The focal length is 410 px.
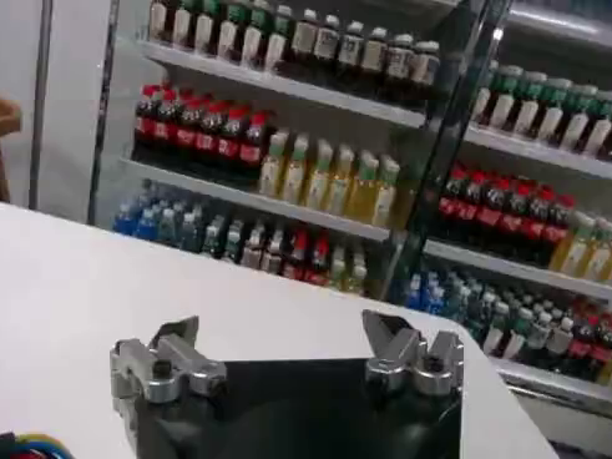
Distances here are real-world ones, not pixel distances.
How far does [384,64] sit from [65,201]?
1609 mm

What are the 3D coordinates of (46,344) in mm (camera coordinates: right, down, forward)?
(-220, 98, 330)

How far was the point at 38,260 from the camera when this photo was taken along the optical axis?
1.487 feet

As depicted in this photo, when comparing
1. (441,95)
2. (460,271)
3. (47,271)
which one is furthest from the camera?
(460,271)

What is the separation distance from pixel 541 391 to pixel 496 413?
3.800 ft

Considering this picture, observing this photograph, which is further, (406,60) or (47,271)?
(406,60)

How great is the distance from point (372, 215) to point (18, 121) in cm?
130.4

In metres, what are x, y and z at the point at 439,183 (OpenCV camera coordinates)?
(0.373, -0.128, 1.200)

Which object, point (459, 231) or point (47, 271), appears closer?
point (47, 271)

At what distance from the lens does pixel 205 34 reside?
121.0cm

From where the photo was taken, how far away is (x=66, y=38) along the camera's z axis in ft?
5.665

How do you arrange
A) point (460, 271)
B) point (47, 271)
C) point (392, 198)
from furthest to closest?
point (460, 271) → point (392, 198) → point (47, 271)

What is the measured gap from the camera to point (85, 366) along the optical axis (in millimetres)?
321

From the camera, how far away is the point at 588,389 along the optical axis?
1.420 meters

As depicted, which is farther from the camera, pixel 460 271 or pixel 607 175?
pixel 460 271

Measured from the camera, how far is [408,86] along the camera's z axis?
127.0cm

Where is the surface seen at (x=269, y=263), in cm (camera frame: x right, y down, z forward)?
(-12.2, 11.3, 135.8)

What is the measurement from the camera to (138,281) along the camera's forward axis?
1.546 feet

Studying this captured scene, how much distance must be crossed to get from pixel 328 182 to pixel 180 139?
1.588ft

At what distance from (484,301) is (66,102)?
1905mm

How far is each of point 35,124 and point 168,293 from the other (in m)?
1.837

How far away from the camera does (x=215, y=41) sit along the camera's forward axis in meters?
1.237

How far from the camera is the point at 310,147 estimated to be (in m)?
1.349
